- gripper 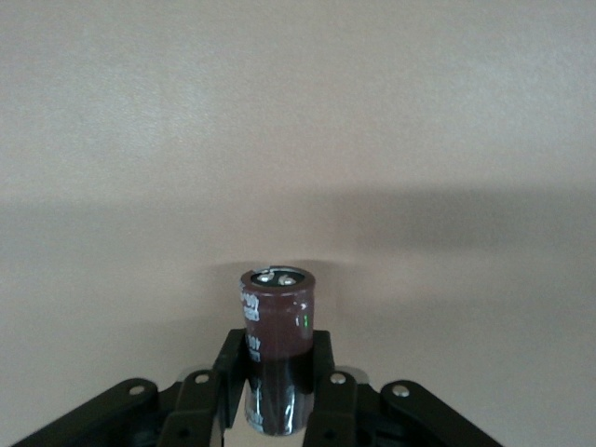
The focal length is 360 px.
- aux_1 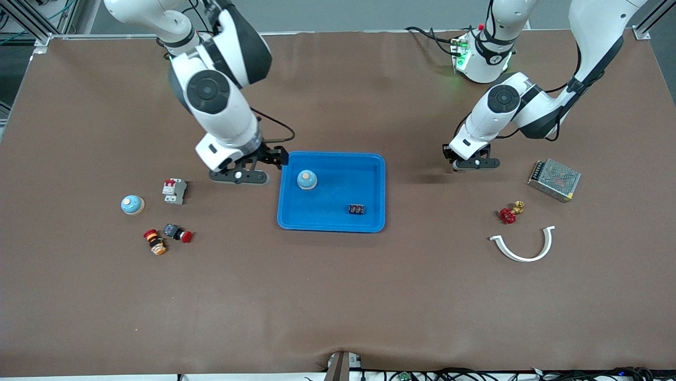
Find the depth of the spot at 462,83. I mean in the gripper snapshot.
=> Roughly 16.4 centimeters.
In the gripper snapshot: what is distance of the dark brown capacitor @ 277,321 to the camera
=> 12.7 centimeters or so.
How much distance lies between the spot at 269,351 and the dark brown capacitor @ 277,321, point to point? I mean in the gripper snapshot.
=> Approximately 1.2 centimeters.
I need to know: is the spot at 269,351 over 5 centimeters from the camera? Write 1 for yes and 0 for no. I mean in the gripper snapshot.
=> 1
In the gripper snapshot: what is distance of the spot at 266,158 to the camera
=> 17.1 centimeters or so.
